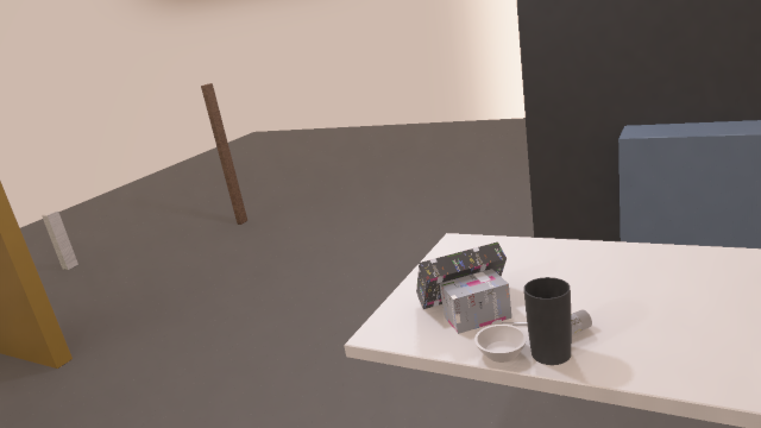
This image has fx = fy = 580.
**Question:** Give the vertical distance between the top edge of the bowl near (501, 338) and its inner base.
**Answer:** 0.9 inches.

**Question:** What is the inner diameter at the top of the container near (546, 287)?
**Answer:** 2.7 inches.

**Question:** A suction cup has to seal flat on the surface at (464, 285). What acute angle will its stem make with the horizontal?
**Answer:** 90°.

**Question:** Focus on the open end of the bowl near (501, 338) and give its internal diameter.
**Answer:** 3.1 inches.

